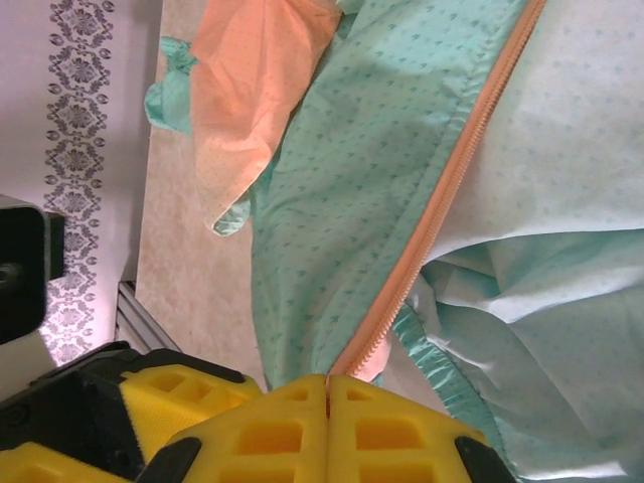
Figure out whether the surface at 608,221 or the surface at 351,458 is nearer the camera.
Should be the surface at 351,458.
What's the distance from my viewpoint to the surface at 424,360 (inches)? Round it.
It's about 9in away.
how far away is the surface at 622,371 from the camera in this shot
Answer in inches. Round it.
I'd say 6in.
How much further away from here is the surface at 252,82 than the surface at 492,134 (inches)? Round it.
6in, approximately.
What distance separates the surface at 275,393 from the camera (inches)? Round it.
Close to 3in.
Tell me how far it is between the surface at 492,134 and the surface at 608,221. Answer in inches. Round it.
Estimated: 2in.
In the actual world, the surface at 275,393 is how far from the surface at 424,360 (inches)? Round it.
Around 6in, point to point.
